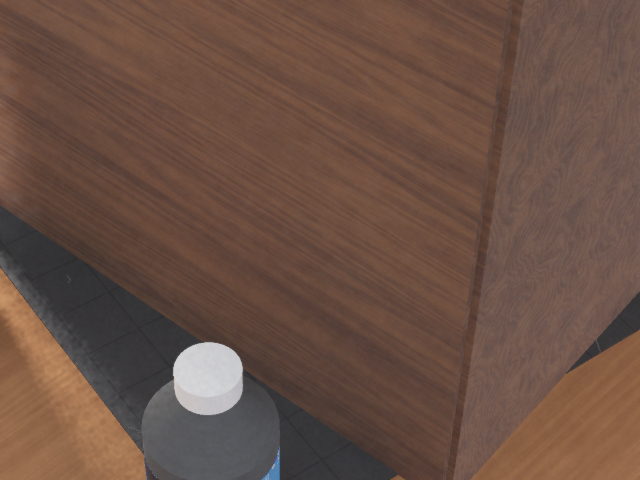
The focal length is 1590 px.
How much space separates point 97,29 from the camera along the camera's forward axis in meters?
0.76

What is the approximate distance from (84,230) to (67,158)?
0.05 m

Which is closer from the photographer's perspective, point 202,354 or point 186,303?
point 202,354

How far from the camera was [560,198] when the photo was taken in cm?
71.2

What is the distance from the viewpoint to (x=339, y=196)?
2.326ft

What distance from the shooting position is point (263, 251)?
0.78m

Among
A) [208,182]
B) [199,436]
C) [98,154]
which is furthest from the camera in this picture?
[98,154]

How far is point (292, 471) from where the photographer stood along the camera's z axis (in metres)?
0.82

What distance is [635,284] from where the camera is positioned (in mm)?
891

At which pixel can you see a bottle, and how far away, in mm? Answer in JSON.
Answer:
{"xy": [210, 422], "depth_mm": 696}

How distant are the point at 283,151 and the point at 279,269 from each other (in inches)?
3.22

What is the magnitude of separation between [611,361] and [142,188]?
27.3 centimetres

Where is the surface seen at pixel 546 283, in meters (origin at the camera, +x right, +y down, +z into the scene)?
(0.108, 0.021, 0.757)

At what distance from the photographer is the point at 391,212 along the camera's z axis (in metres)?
0.69

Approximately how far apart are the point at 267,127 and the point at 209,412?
5.11 inches

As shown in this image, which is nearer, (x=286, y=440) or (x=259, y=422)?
(x=259, y=422)

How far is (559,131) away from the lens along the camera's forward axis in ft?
2.19

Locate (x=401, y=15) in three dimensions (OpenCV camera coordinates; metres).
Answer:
(0.031, -0.086, 0.612)
